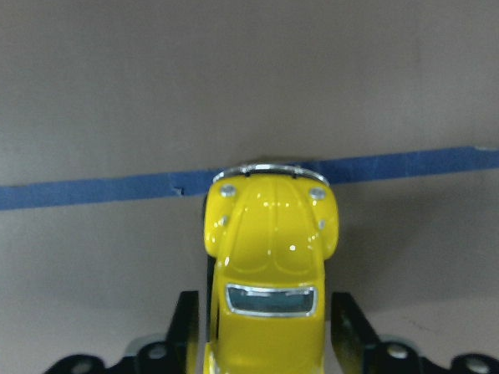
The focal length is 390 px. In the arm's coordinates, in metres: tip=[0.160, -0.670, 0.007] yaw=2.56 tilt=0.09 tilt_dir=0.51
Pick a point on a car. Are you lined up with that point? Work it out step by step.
Car: at (271, 240)
Spot straight below the gripper: (263, 313)
Gap right in the image ≈ 0.002 m
Gap up in the image ≈ 0.037 m
Image right, in the arm's axes = (cos(yaw), sin(yaw)) = (cos(2.56), sin(2.56)) = (-0.836, 0.549)
Image up, in the arm's axes = (-sin(yaw), cos(yaw)) = (-0.549, -0.836)
Move = gap right × image right + gap up × image up = 0.002 × (-0.836, 0.549) + 0.037 × (-0.549, -0.836) = (-0.022, -0.030) m
New position = tip + move = (0.160, -0.670) + (-0.022, -0.030) = (0.138, -0.700) m
Length of the move = √((-0.022)² + (-0.030)²) = 0.037 m
Lined up (within 0.02 m)? 0.037 ≥ 0.02, so no
